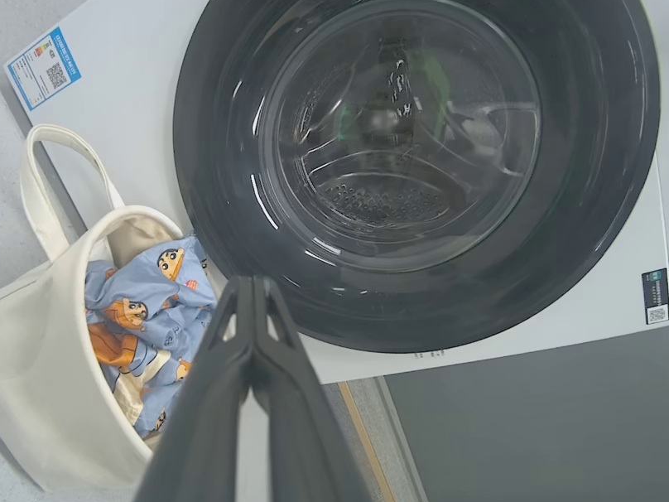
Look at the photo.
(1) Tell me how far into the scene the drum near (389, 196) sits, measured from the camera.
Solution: 21.9 inches
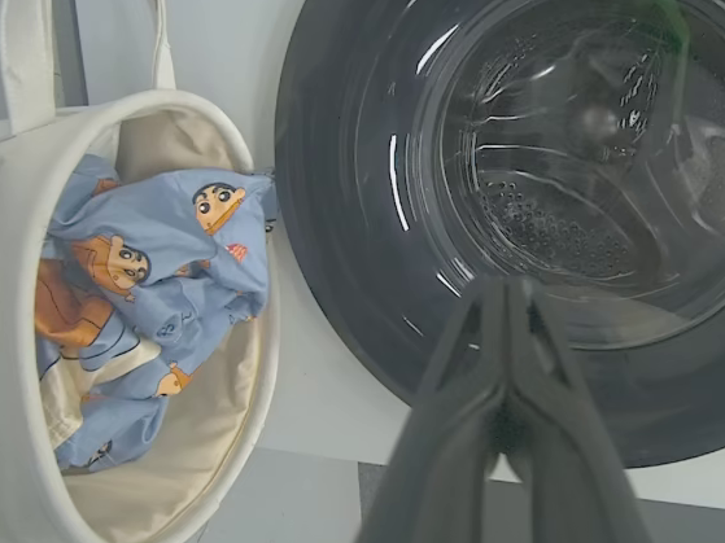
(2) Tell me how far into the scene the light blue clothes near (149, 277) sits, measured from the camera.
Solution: 18.8 inches
